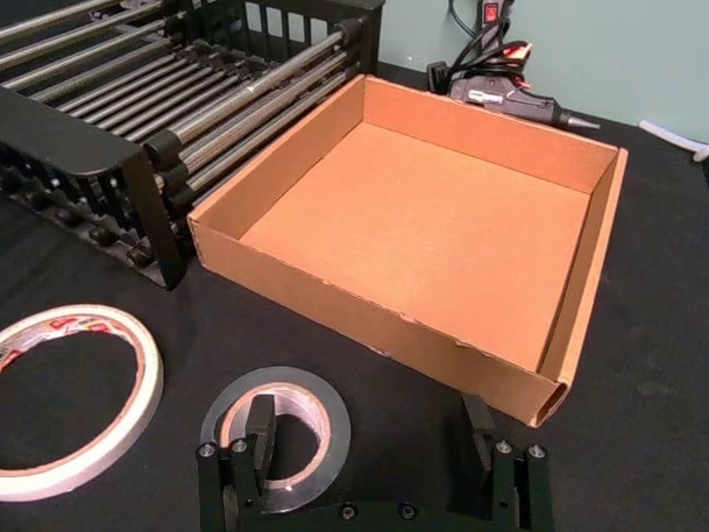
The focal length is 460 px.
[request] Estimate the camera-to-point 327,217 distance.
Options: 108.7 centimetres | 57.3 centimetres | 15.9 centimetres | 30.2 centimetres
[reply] 30.2 centimetres
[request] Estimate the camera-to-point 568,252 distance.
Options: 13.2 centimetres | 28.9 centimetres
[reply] 28.9 centimetres
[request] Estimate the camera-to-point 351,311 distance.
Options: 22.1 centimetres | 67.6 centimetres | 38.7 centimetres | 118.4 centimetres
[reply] 22.1 centimetres
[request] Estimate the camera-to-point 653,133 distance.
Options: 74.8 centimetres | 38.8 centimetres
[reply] 38.8 centimetres
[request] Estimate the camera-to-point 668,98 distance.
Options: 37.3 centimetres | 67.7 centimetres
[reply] 37.3 centimetres
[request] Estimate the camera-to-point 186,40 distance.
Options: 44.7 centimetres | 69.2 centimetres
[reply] 44.7 centimetres
